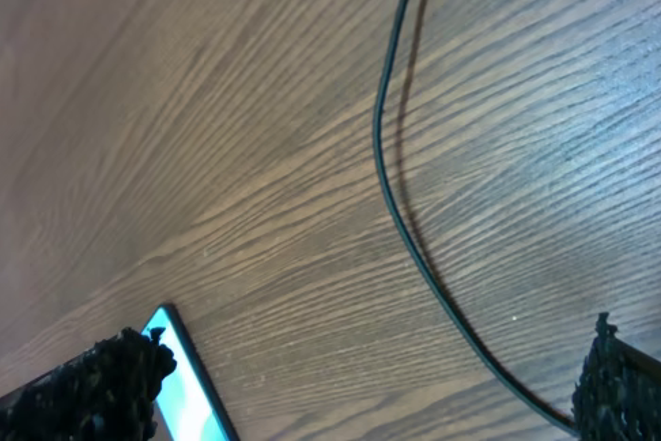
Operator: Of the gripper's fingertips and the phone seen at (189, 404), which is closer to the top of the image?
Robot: The gripper's fingertips
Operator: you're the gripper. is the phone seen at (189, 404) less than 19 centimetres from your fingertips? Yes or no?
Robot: No
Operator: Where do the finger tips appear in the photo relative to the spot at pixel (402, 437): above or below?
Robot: Above
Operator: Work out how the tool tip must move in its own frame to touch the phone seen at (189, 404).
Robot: 15.2 centimetres to the left; 23.5 centimetres down; 18.2 centimetres forward
